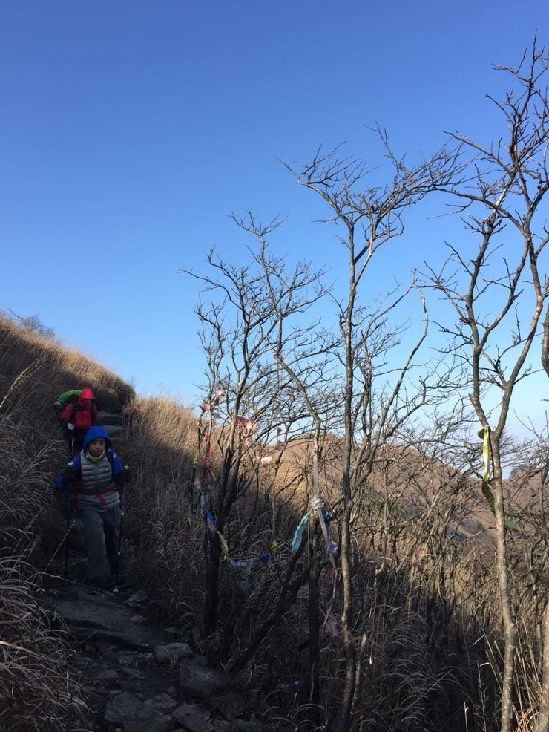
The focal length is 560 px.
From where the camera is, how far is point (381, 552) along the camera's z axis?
535 cm

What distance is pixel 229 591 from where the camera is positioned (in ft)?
16.0

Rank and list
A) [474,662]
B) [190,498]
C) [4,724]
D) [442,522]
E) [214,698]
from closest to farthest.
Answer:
[4,724] < [214,698] < [474,662] < [442,522] < [190,498]

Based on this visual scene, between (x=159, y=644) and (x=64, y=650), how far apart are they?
1.58 m

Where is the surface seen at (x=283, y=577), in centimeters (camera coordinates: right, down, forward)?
(8, 188, 492)

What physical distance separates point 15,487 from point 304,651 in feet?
9.56

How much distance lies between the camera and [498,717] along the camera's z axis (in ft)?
12.8

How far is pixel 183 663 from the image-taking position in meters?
4.10

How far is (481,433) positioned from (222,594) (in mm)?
3005

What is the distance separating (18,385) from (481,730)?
6765mm

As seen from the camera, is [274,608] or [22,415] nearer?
[274,608]

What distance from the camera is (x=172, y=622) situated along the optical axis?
515cm

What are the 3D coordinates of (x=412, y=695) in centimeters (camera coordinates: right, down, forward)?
(96, 229, 384)

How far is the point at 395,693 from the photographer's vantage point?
398 centimetres

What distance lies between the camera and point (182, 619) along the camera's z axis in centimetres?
511

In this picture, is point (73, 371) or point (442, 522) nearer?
point (442, 522)

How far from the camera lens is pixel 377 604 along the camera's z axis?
477cm

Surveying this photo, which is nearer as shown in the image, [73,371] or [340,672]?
[340,672]

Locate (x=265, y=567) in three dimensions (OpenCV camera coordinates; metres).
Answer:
(-0.08, 1.85, 5.11)

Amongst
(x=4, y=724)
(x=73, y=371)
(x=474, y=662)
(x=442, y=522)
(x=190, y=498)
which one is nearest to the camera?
(x=4, y=724)

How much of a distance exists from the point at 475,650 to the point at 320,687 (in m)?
1.67

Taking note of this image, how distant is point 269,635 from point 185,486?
414cm

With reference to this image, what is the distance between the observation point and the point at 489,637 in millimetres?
4833
